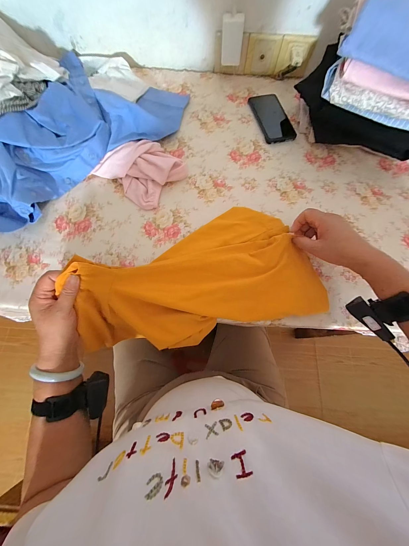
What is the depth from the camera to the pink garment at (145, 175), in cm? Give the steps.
Edge pixels: (99, 163), (156, 207)
True size parallel to the image plane ≈ 16.0 cm
Size in the image = √((156 − 99)² + (207 − 163)²) = 72 px
Focal length ≈ 210 px
Depth = focal length × true size / size in the image = 210 × 16.0 / 72 = 46.7 cm
